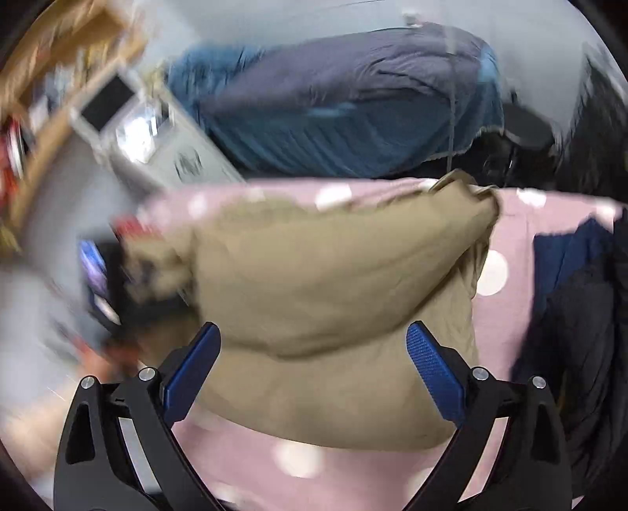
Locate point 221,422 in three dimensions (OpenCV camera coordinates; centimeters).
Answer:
(-13.7, 25.1, 29.6)

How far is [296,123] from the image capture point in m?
1.018

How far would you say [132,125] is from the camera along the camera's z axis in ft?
2.524

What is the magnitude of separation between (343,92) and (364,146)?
0.262m

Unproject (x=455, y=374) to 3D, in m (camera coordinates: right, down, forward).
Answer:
(0.051, 0.041, 0.068)

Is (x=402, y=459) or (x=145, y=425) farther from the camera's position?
(x=402, y=459)

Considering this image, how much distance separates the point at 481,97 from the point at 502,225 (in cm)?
54.4

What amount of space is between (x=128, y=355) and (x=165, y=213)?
737 mm

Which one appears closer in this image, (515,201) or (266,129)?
(515,201)

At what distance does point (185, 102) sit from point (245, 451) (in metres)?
1.743

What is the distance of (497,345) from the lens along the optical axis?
0.811 ft

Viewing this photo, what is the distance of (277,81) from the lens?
0.953 meters

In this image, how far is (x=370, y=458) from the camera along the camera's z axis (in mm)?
214

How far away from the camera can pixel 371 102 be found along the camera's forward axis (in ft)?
2.294

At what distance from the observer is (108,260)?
154 millimetres

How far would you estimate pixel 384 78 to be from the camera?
1.922ft

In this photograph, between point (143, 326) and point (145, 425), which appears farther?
point (143, 326)
